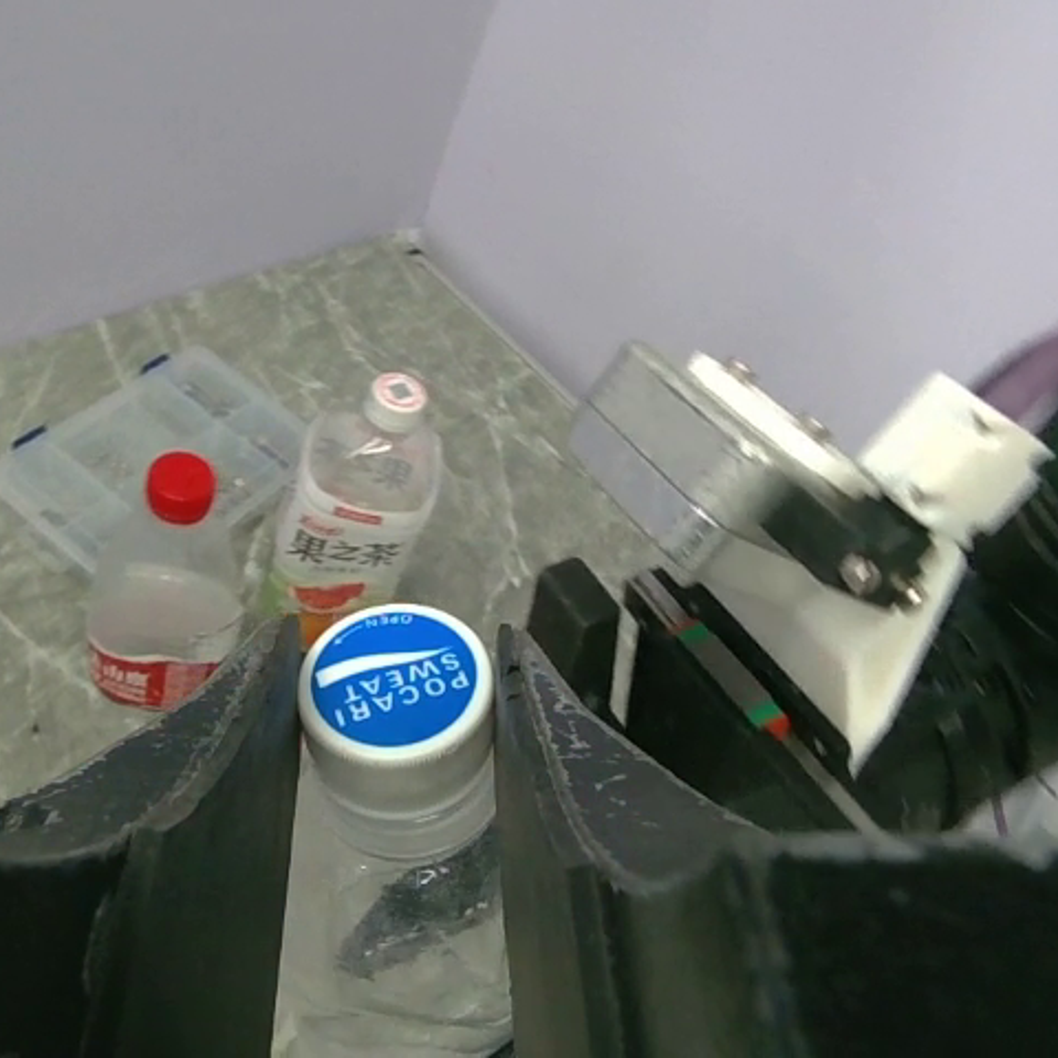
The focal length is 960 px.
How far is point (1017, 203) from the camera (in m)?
0.633
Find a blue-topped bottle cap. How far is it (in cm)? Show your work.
Location: (397, 671)
Edge pixels: (300, 709), (490, 709)
Size in pixels = 490 − 300 = 190 px
Physical size ≈ 2.2 cm
Distance = focal length × physical size / size in pixels = 960 × 2.2 / 190 = 11.1 cm
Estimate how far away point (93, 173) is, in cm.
68.3
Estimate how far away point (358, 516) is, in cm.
53.6
